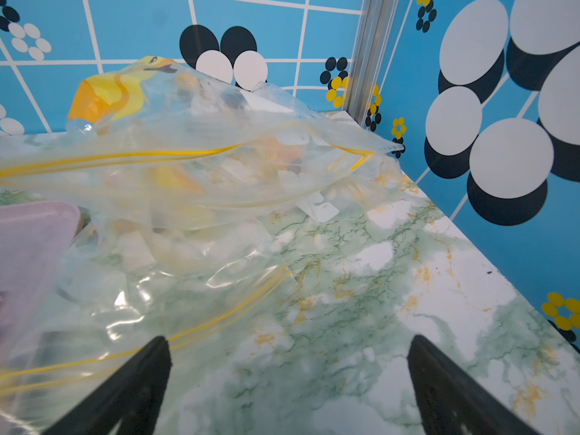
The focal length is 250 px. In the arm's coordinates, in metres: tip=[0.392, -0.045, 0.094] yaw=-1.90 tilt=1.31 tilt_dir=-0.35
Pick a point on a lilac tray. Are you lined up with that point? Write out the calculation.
Lilac tray: at (6, 265)
Where the gripper would land if lowered straight down: (273, 406)
Offset right in the picture ≈ -0.214 m
Offset up in the picture ≈ 0.078 m
Picture right, in the arm's axes = (cos(yaw), sin(yaw)) = (cos(-1.90), sin(-1.90)) = (-0.323, -0.946)
Picture up, in the arm's axes = (-sin(yaw), cos(yaw)) = (0.946, -0.323)
Move = offset right * picture right + offset up * picture up = -0.214 * (-0.323, -0.946) + 0.078 * (0.946, -0.323) = (0.143, 0.177) m
New position = tip + move = (0.392, -0.045) + (0.143, 0.177) = (0.535, 0.132) m
Distance to move = sqrt(0.143^2 + 0.177^2) = 0.228 m
Lined up (within 0.02 m)? 0.228 >= 0.02, so no
